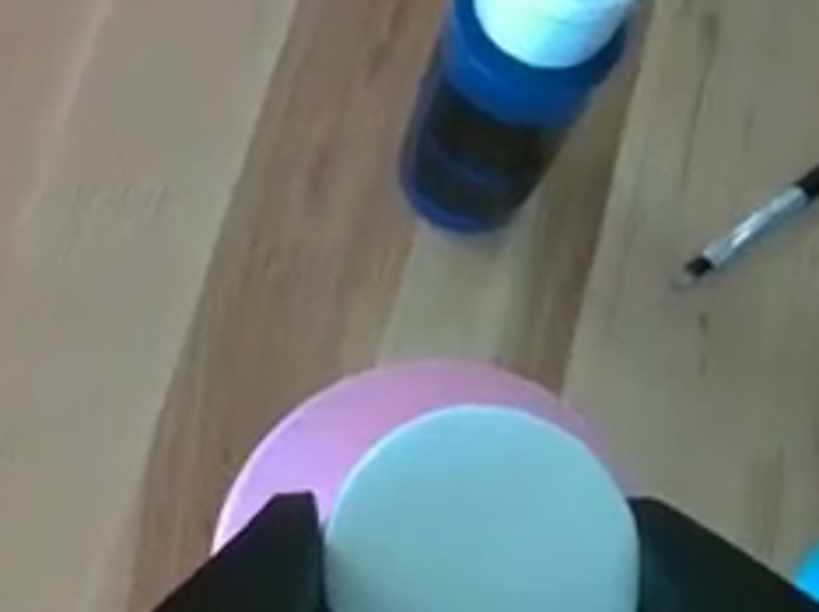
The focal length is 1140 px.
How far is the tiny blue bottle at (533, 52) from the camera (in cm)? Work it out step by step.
Real span ≈ 3.0 cm
Opposite edges: (447, 17), (603, 80)
Span in pixels = √((603 - 447)² + (80 - 17)²) = 168 px
Depth = focal length × real span / span in pixels = 1140 × 3.0 / 168 = 20.4 cm
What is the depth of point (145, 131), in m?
0.274
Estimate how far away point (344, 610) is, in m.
0.090
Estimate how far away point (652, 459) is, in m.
0.267
